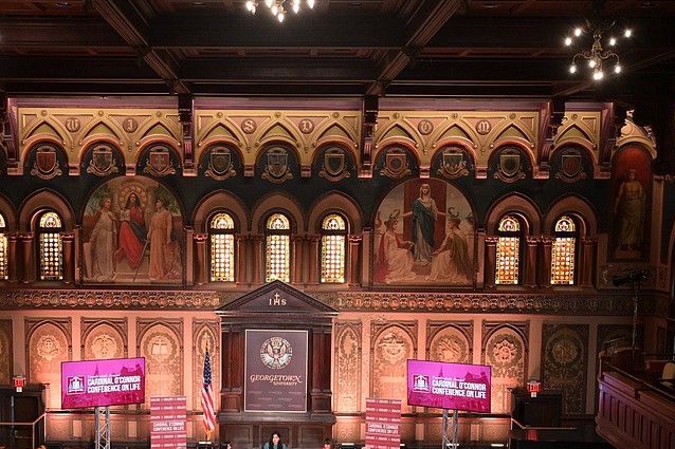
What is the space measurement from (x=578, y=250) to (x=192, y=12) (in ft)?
43.2

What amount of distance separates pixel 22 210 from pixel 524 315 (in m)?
12.8

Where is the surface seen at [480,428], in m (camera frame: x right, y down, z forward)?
(3.62, 5.16, 22.27)

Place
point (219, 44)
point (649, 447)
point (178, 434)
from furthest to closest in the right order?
point (178, 434)
point (649, 447)
point (219, 44)

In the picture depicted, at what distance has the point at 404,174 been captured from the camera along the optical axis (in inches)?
874

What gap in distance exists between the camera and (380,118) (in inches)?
860

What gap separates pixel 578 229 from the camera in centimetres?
2257

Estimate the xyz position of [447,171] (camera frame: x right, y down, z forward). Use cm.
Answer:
(269, -129, 2223)

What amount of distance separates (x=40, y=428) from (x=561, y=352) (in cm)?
1306

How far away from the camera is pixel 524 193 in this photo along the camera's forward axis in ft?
73.3

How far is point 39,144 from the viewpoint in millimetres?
21394

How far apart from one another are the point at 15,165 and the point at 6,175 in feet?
1.80

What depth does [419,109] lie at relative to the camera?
21.7 m

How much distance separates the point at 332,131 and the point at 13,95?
7561mm

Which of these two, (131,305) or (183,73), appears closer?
(183,73)

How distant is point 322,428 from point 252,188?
6.18m

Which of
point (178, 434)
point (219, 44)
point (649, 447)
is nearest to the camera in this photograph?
point (219, 44)

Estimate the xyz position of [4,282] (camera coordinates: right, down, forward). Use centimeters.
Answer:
(-835, 144, 2151)

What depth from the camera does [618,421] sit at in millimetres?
17785

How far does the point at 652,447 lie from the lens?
15975 mm

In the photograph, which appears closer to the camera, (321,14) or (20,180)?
(321,14)

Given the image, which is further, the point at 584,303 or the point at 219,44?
the point at 584,303

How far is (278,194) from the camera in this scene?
22031mm
